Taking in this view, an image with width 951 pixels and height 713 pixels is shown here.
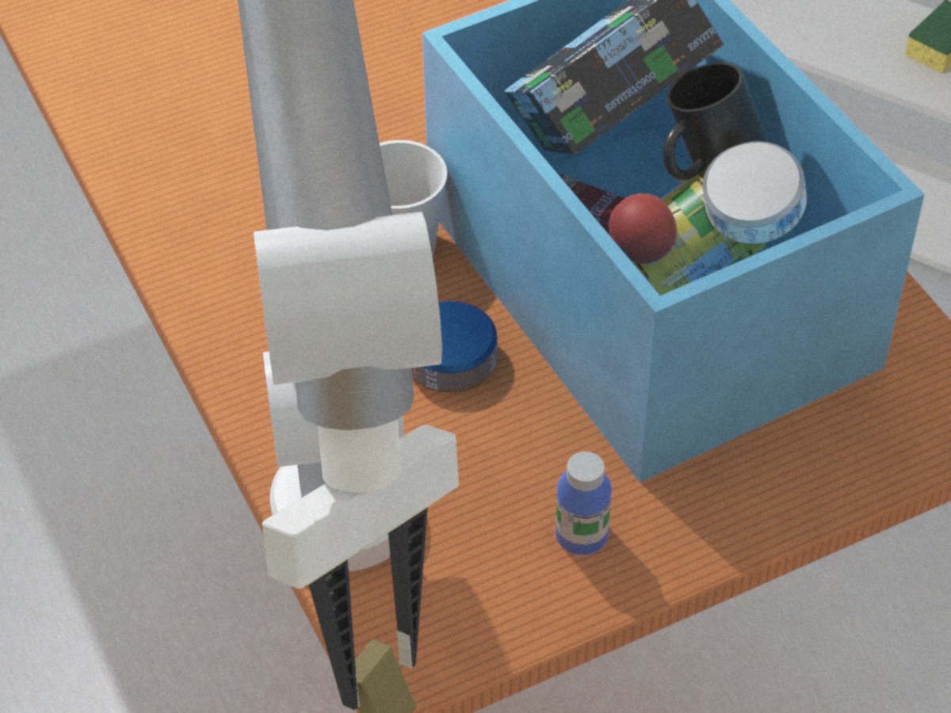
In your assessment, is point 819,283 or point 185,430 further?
point 185,430

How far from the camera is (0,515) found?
8.709 ft

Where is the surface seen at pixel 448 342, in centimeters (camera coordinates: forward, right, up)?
(176.3, -2.4, 1.2)

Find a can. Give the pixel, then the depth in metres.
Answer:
(461, 349), 1.757 metres

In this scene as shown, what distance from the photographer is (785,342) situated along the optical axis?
1.668 m

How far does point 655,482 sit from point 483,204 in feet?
0.973

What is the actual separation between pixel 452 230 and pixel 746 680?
2.867 ft

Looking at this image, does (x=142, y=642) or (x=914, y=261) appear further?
(x=914, y=261)

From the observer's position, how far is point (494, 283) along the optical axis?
183.5cm

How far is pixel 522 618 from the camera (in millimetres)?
1616

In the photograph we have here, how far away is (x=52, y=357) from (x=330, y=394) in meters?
1.735

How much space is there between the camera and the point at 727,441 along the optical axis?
1732 millimetres

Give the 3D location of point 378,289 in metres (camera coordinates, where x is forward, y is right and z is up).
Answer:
(1.142, -0.056, 0.038)

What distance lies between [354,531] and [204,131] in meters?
0.861

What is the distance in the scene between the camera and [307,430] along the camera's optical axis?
152.5cm

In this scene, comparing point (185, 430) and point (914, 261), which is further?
point (914, 261)

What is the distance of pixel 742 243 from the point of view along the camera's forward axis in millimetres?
1732

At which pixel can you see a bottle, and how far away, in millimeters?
(583, 505), 1606 millimeters

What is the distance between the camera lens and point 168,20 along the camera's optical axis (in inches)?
82.86
